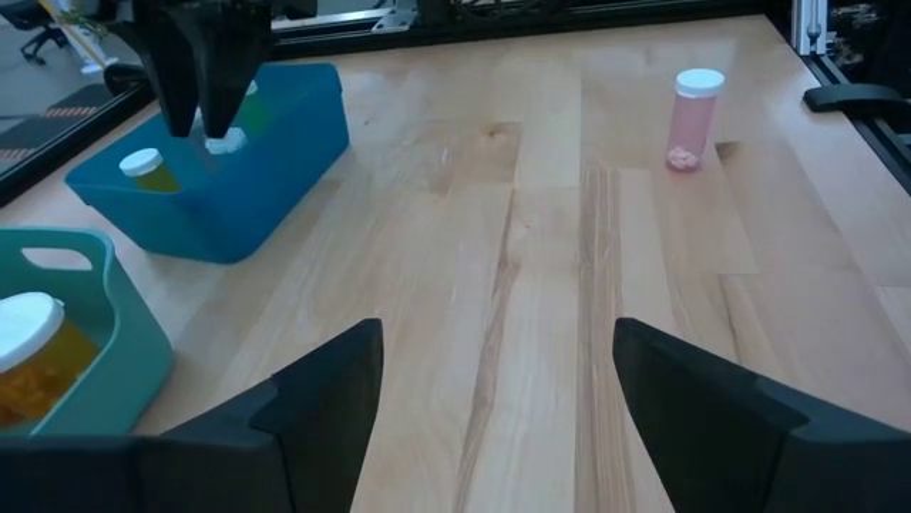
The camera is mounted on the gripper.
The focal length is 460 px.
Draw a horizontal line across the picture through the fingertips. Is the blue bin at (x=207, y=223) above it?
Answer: yes
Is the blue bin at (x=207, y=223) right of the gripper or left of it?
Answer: left
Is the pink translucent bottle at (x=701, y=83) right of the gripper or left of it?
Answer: right
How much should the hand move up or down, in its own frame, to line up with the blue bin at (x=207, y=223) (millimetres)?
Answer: down: 21 mm
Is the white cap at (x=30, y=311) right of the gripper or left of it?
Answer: left
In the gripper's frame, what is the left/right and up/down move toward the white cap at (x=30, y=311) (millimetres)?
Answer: left: 204 mm; down: 36 mm
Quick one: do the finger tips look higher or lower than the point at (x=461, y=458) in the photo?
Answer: higher
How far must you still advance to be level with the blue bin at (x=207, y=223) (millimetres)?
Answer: 182 mm
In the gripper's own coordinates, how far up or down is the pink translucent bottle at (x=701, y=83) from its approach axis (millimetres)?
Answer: up: 62 mm
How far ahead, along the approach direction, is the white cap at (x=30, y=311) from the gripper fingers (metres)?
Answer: 0.088 m
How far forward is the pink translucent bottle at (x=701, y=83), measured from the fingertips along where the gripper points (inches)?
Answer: 7.7 in
